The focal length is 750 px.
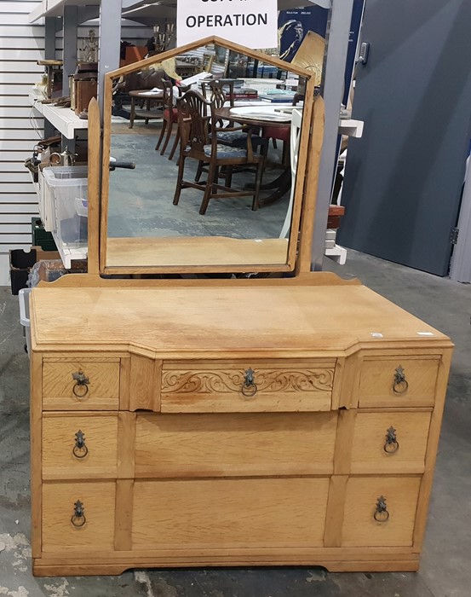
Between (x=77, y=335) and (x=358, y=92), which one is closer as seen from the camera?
(x=77, y=335)

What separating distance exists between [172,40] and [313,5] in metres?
0.57

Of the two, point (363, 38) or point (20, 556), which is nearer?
point (20, 556)

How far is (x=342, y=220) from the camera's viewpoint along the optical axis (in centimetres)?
688

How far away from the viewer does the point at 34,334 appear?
2213 mm

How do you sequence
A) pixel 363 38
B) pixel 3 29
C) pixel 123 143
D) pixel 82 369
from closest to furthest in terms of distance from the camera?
pixel 82 369
pixel 123 143
pixel 3 29
pixel 363 38

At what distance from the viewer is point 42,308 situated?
2404 mm

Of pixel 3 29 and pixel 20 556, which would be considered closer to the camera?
pixel 20 556

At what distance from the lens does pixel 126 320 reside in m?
2.35

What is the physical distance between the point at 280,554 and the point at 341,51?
67.4 inches

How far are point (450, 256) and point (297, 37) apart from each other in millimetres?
3645

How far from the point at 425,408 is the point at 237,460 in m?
0.62

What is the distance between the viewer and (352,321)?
2447mm

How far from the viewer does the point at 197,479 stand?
2350mm

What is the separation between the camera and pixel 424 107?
237 inches

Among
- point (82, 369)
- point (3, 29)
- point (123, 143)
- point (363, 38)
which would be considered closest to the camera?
point (82, 369)

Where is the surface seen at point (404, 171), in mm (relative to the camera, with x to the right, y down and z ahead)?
(1405, -1048, 6234)

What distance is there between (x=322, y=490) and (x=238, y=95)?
1.41 m

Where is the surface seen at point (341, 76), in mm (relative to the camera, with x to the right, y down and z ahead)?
(375, -781, 2648)

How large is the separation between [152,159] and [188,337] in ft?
2.59

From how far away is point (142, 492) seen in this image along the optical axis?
2.34m

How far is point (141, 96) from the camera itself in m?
2.60

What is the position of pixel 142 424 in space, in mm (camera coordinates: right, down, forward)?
(-280, 379, 2271)
